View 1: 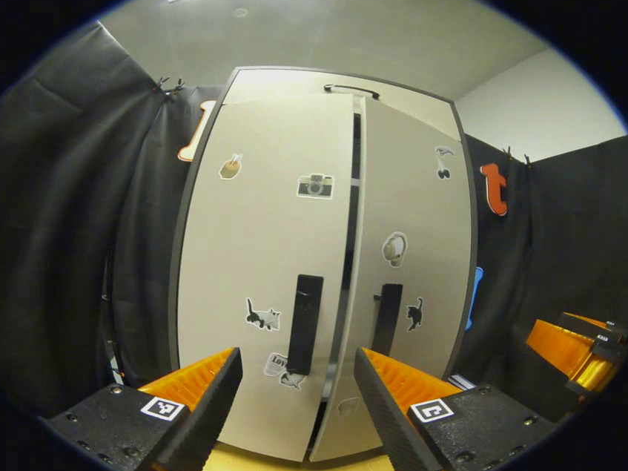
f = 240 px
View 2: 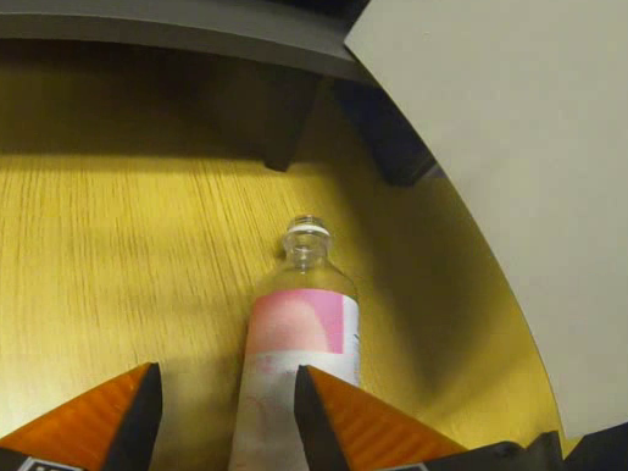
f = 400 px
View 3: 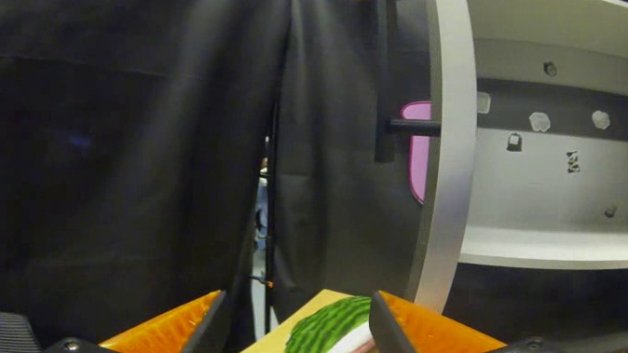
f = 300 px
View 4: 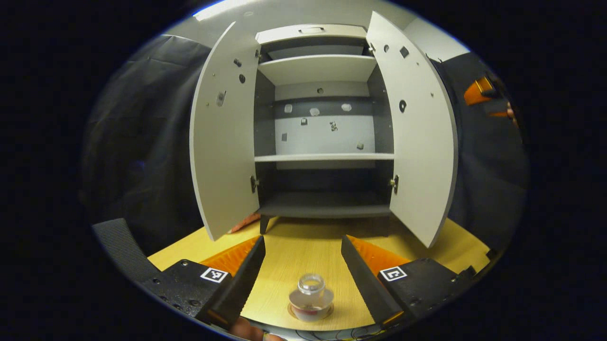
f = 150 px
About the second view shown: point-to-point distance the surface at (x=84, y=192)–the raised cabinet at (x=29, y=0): 0.137 m
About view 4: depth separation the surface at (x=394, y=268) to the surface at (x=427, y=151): 0.168 m
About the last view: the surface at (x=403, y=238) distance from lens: 0.415 m
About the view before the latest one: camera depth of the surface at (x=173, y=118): 0.508 m
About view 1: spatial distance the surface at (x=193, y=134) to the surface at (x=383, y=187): 0.737 m
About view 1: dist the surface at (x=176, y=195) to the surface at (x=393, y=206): 0.691 m
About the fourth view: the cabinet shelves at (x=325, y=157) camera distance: 0.426 m
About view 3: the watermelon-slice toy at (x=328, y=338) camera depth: 0.442 m
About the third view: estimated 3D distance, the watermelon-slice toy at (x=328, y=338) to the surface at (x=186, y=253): 0.347 m
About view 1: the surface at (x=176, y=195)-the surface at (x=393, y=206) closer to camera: the surface at (x=393, y=206)
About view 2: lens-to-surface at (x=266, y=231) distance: 0.265 m
